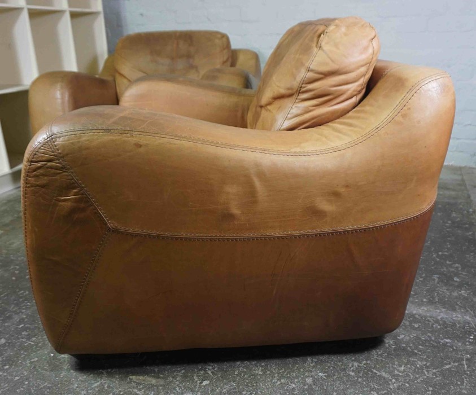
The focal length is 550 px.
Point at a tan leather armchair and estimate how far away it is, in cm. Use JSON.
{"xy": [235, 215], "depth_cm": 113.7}
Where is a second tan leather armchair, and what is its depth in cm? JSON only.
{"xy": [144, 62], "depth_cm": 253.4}
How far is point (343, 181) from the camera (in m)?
1.138
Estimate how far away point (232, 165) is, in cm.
110.1
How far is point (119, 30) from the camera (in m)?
3.019
